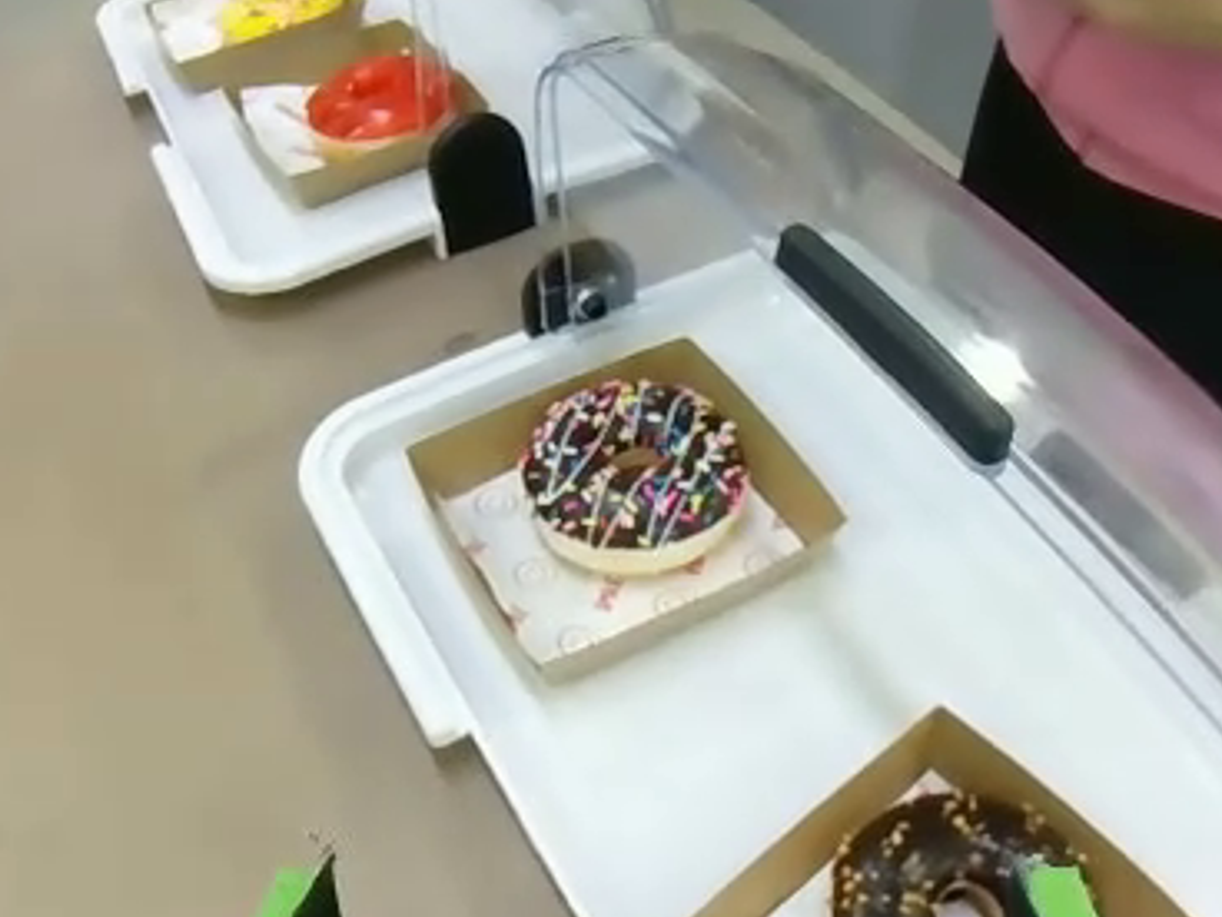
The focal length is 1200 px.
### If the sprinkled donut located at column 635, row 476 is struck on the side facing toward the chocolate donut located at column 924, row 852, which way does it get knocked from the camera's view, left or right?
left

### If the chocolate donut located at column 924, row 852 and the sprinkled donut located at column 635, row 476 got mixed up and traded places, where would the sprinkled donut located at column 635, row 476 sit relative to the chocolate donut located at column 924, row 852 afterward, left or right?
right

